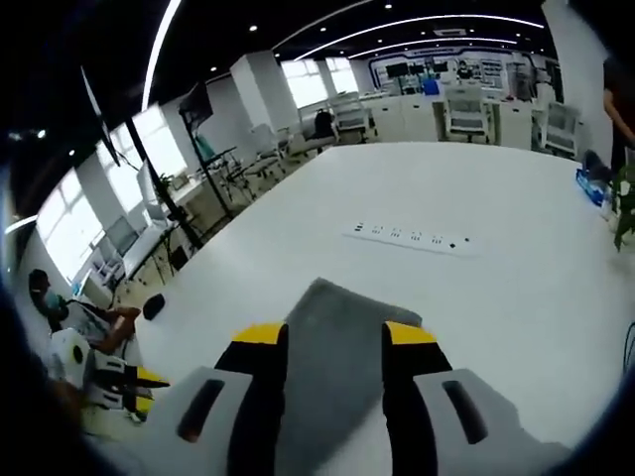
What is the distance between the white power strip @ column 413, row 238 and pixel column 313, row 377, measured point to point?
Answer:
30.2cm
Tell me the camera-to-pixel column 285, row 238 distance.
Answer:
52.0cm
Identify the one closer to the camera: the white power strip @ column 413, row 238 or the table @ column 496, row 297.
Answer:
the table
